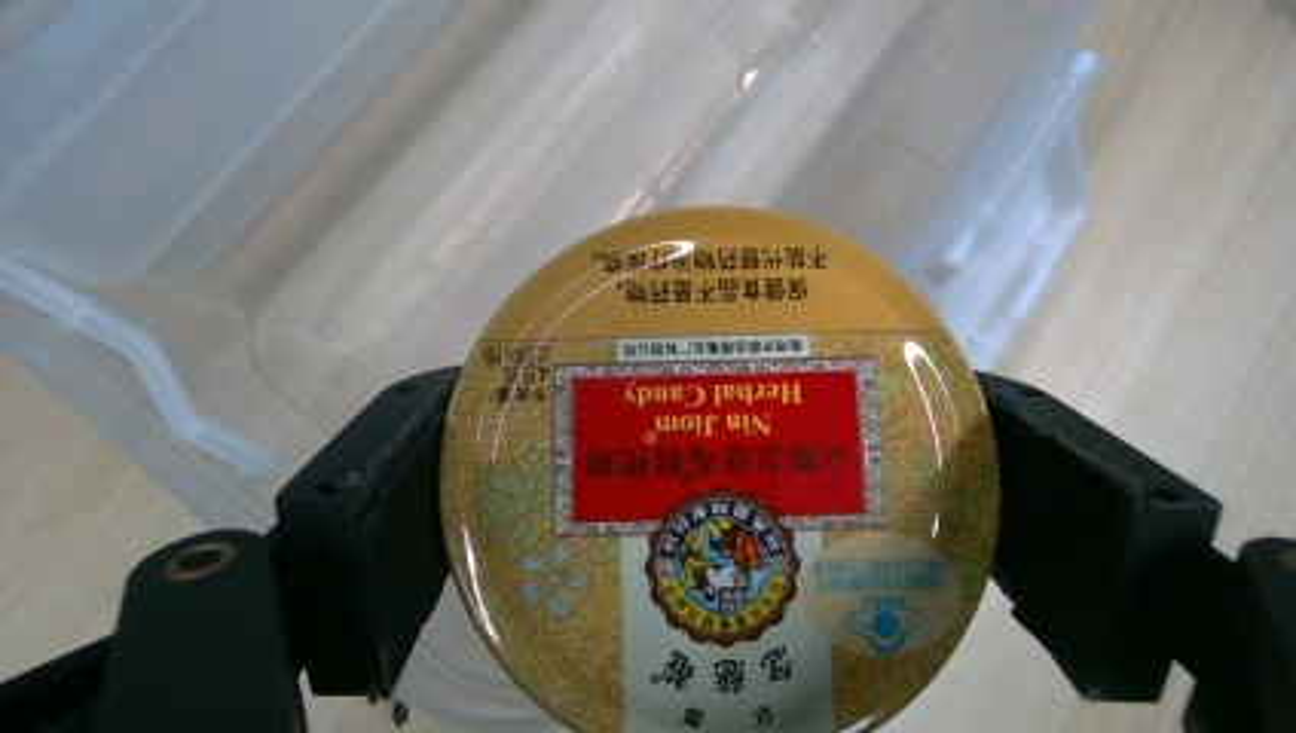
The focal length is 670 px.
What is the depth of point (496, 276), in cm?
24.5
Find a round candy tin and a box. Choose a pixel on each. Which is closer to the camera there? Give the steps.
Round candy tin: at (722, 481), depth ≈ 7.6 cm
Box: at (298, 172), depth ≈ 25.8 cm
Compare the depths: 7.6 < 25.8
Closer to the camera: round candy tin
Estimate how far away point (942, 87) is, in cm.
25.9
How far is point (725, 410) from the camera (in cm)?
7.8
